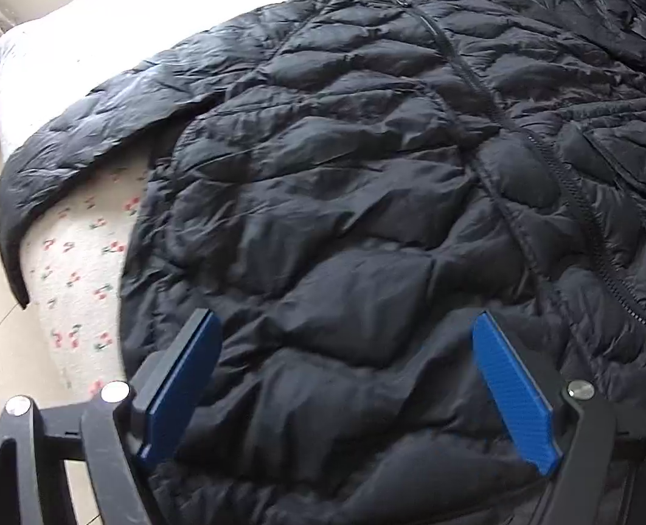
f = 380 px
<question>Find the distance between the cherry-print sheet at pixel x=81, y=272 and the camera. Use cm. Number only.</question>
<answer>26.0</answer>
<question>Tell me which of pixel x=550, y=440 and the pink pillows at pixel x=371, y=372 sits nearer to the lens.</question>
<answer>not in frame</answer>
